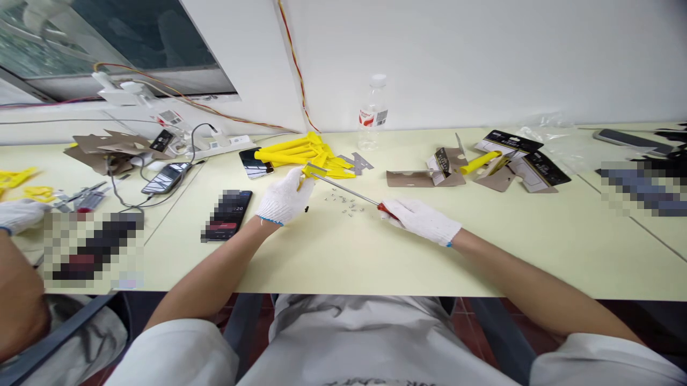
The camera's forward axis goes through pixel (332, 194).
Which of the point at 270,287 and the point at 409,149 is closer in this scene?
the point at 270,287

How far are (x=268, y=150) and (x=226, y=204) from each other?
0.740 ft

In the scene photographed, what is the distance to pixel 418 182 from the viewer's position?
1.438ft

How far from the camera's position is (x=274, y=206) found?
29.2 cm

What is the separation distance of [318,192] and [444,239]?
286 millimetres

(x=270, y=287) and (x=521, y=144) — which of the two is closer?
(x=270, y=287)

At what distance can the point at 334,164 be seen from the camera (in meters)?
0.49

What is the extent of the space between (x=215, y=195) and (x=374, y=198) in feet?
1.32

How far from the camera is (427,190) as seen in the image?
16.37 inches

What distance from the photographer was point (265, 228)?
0.28m

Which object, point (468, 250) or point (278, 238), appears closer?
point (468, 250)

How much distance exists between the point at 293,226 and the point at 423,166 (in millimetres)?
407

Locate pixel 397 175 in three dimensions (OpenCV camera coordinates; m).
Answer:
(0.175, -0.067, 0.462)

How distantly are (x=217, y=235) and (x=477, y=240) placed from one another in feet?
1.55

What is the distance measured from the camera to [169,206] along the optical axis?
433 millimetres

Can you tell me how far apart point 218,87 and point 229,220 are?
1.981 feet

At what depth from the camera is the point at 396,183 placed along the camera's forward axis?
1.444 ft

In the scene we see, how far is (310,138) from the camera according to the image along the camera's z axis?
1.735 ft

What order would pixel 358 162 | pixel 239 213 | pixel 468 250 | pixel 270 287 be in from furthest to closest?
pixel 358 162 → pixel 239 213 → pixel 270 287 → pixel 468 250

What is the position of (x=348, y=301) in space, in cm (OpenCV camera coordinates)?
(3.1, 29.0, 34.7)

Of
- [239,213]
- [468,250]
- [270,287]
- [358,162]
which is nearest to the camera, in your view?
[468,250]

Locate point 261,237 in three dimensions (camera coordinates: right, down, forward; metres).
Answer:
(-0.120, 0.096, 0.284)

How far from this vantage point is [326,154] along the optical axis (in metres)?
0.50
